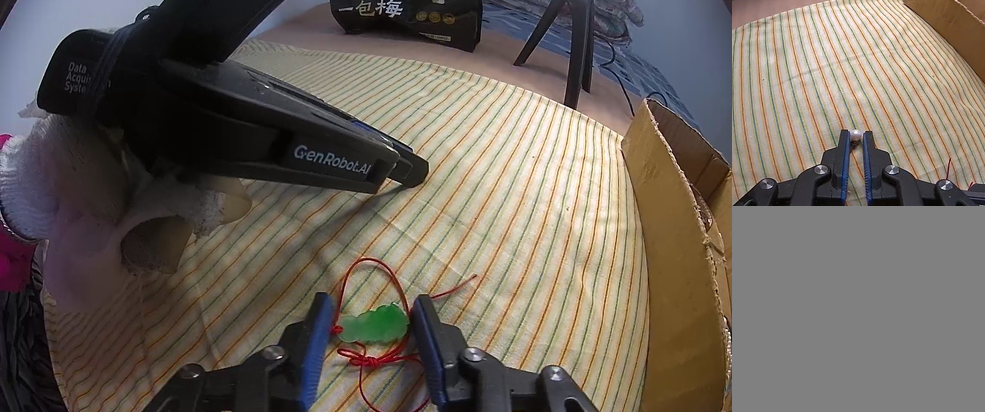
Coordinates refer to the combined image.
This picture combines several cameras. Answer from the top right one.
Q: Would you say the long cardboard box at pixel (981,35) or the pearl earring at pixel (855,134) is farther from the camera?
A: The farther one is the long cardboard box.
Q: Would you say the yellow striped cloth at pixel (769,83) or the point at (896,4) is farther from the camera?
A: The farther one is the point at (896,4).
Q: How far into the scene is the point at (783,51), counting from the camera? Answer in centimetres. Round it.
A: I'd say 15 cm.
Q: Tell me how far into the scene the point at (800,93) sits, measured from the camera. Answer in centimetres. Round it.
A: Around 13 cm.
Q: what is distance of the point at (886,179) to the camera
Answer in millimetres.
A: Estimated at 76 mm.
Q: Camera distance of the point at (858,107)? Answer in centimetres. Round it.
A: 14 cm from the camera.
